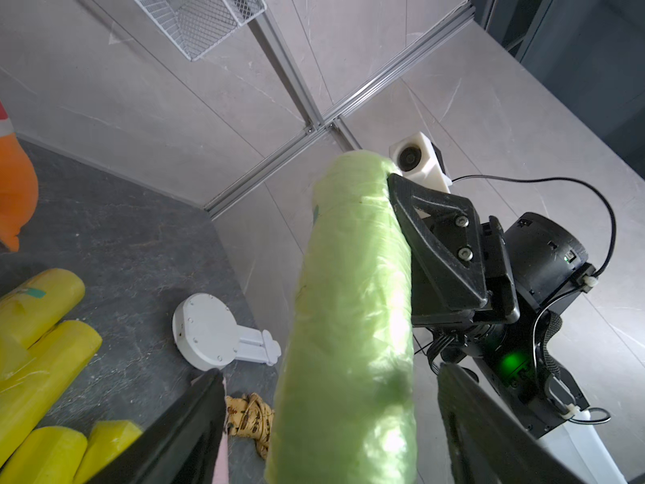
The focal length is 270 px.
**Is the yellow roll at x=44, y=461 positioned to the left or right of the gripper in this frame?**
left

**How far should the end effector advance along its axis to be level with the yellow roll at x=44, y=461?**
0.06 meters

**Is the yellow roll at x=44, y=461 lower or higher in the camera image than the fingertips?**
lower

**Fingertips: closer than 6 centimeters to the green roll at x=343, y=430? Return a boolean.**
true

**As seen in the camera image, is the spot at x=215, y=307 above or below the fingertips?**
above

